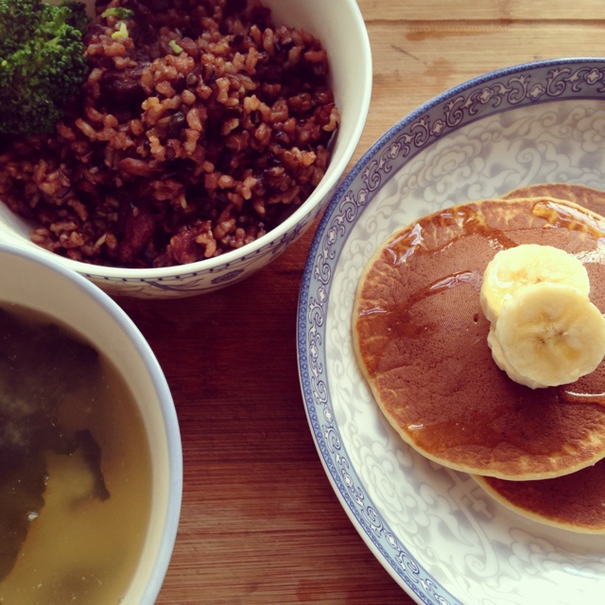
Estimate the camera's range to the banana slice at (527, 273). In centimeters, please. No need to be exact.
30 cm
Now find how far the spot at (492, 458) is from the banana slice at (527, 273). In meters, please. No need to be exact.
0.06 m
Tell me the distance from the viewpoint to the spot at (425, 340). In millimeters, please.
305 mm
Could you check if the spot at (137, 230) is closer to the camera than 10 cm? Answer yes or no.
no
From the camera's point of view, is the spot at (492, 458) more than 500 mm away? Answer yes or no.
no
